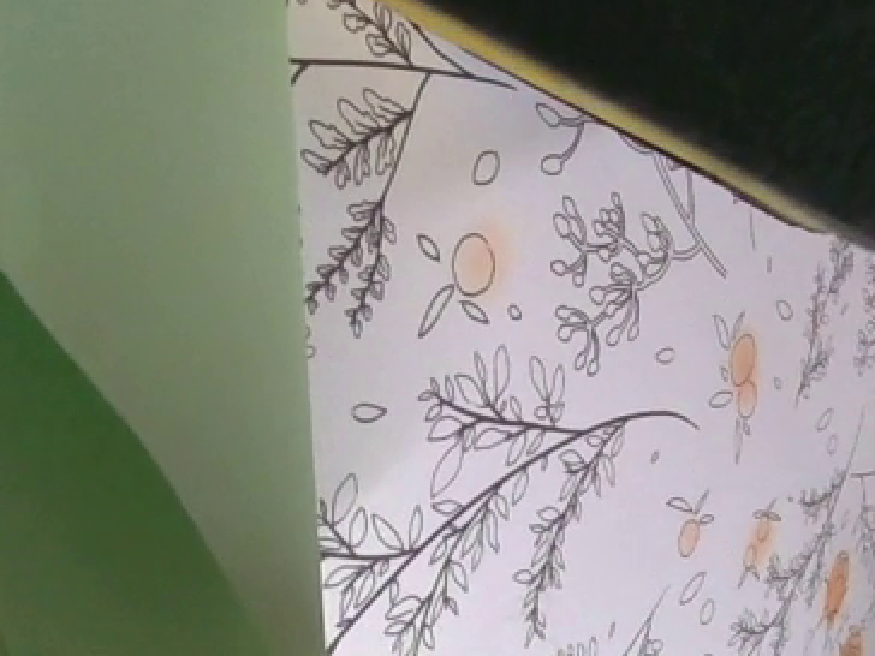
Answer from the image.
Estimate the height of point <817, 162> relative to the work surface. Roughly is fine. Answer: 74 mm
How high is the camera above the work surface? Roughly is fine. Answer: 90 mm
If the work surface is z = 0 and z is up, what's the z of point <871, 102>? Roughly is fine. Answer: 76 mm
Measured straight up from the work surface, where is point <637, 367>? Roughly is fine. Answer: 0 mm
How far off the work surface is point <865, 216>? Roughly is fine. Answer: 76 mm
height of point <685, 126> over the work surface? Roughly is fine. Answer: 70 mm
